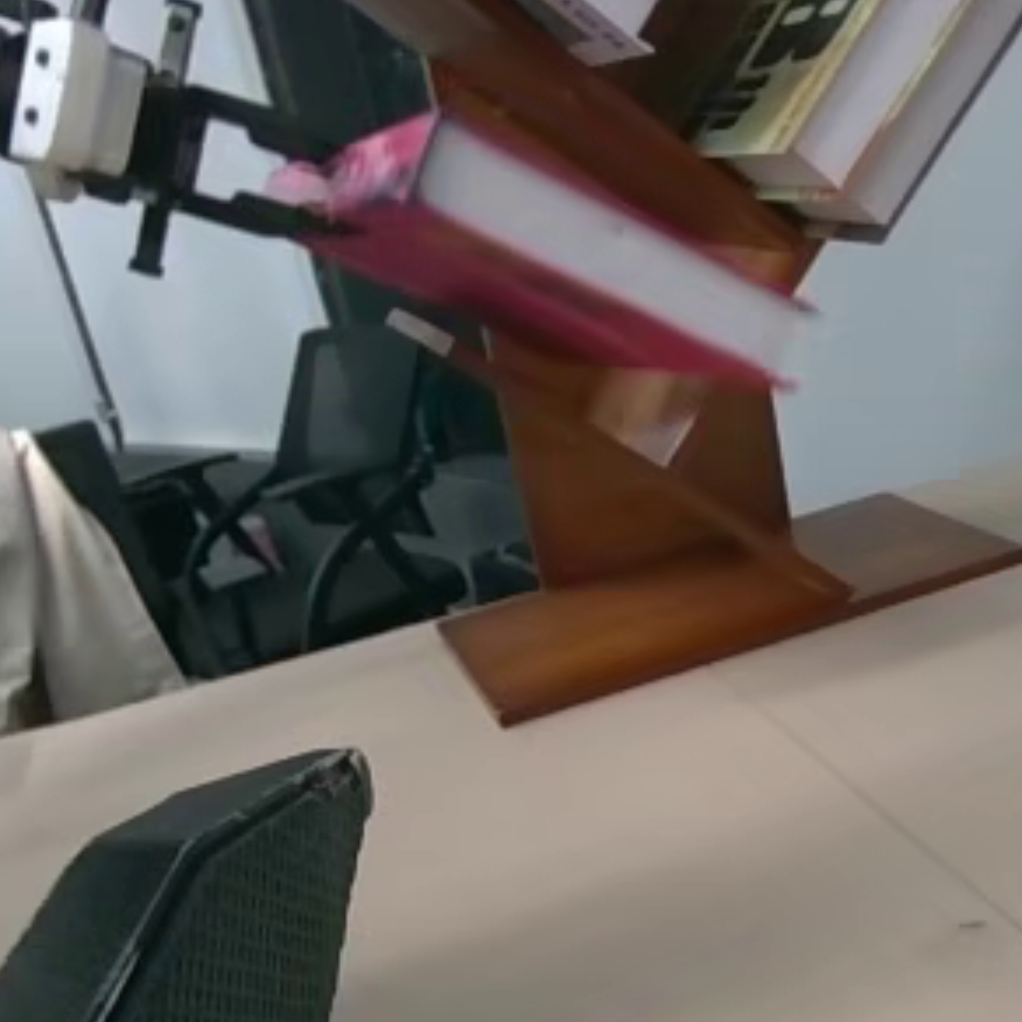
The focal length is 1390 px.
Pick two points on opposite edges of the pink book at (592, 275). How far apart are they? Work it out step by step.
Actual size ≈ 18.7 cm
Edge pixels: (334, 161), (782, 360)
Size in the image = √((782 − 334)² + (360 − 161)²) = 490 px
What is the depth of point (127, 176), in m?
0.533
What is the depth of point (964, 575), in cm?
72.4
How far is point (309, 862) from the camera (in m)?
0.091
